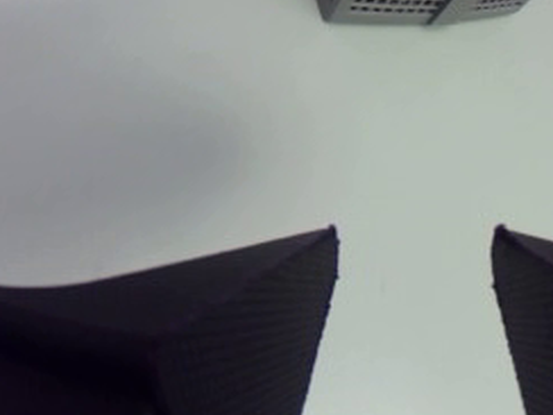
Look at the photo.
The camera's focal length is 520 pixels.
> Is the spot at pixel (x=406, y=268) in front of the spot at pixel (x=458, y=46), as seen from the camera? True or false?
True
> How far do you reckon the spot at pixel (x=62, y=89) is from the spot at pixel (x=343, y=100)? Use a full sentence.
The estimated distance from the spot at pixel (x=343, y=100) to the spot at pixel (x=62, y=89) is 141 mm.
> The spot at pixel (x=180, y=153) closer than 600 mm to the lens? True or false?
True
